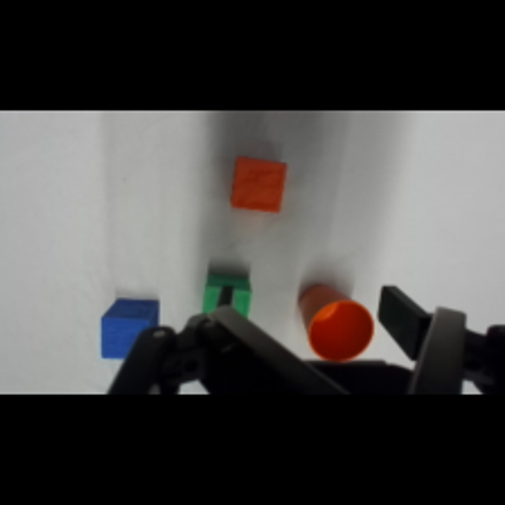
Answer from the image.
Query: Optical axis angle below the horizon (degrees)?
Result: 76
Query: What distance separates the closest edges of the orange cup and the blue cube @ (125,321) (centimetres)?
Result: 18
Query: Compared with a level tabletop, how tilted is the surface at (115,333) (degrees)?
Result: 1
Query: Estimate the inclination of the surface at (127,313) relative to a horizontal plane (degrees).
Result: 86
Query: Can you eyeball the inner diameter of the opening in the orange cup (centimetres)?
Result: 7
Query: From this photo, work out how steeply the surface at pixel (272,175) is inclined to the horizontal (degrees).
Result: 5
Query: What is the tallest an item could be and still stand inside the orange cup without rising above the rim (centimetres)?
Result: 7
